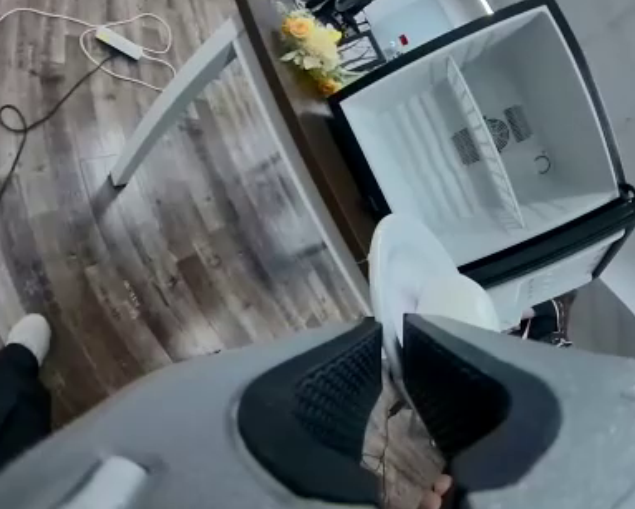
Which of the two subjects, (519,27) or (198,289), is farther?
(198,289)

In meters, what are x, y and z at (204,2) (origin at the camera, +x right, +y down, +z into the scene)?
(-0.932, -1.601, 1.211)

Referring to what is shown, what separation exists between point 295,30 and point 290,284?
45.87 inches

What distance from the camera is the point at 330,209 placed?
0.409 m

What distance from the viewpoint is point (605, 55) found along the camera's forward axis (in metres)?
1.062

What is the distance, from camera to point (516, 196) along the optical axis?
1.548ft

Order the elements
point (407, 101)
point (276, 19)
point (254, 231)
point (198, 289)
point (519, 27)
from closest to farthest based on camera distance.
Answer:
1. point (519, 27)
2. point (276, 19)
3. point (407, 101)
4. point (198, 289)
5. point (254, 231)

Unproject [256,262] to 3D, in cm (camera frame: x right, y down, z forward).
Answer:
(-28.8, 4.2, 124.3)

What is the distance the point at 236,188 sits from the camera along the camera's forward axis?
49.19 inches

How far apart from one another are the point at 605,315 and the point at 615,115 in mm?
2388

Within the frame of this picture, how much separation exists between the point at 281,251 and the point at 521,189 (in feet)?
3.802

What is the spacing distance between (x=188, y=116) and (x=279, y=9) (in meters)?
0.915

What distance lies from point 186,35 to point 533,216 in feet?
5.955

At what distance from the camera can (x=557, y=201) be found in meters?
0.348

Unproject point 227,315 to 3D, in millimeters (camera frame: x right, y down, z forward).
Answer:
(-360, 248, 1056)

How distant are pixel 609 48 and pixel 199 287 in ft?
15.236

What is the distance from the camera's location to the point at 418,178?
22.96 inches

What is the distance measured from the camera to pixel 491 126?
44.1 centimetres

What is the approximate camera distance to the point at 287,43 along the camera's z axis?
0.387 meters

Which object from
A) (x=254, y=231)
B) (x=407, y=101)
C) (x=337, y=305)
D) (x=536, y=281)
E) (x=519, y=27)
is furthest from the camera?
(x=337, y=305)

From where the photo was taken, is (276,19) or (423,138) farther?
(423,138)

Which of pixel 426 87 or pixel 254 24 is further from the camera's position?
pixel 426 87

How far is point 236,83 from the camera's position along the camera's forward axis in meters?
1.364
